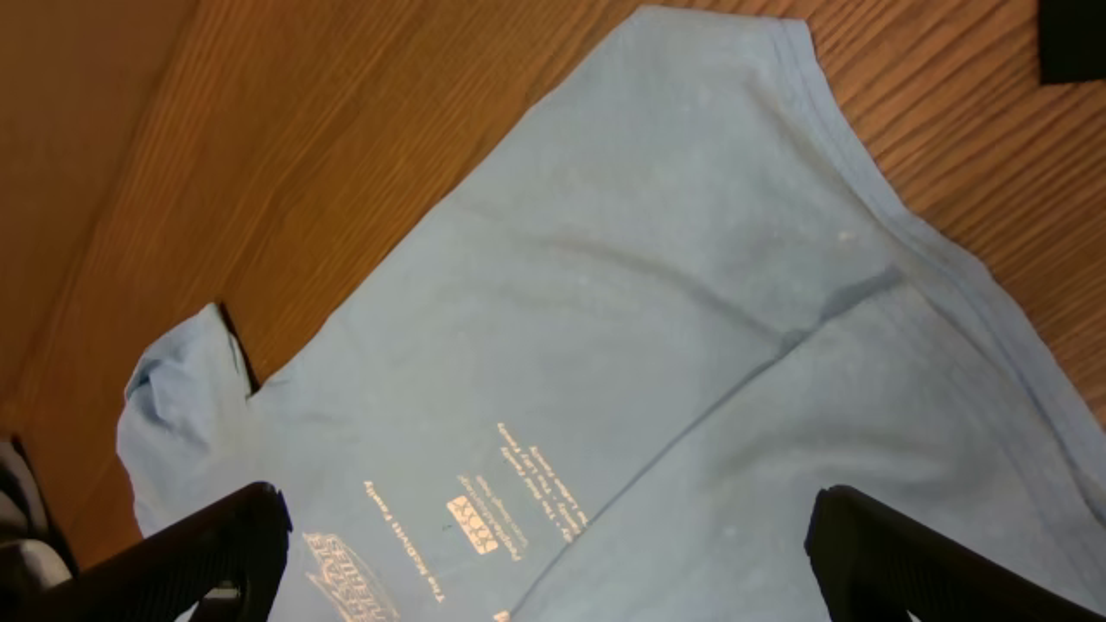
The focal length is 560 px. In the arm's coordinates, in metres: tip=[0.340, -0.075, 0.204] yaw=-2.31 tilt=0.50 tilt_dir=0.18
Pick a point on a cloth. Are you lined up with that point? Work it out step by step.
Cloth: at (669, 336)
Spot straight below the gripper: (713, 326)
Gap right in the picture ≈ -0.023 m
Gap up in the picture ≈ -0.007 m
Picture right, in the arm's axes = (cos(yaw), sin(yaw)) = (cos(-2.31), sin(-2.31)) = (-0.674, -0.739)
Picture up, in the arm's axes = (-sin(yaw), cos(yaw)) = (0.739, -0.674)
Move = gap right × picture right + gap up × picture up = -0.023 × (-0.674, -0.739) + (-0.007) × (0.739, -0.674) = (0.010, 0.022) m
New position = tip + move = (0.340, -0.075) + (0.010, 0.022) = (0.350, -0.053) m
Distance to move = √(0.010² + 0.022²) = 0.024 m
Lined up (within 0.02 m)? 0.024 ≥ 0.02, so no
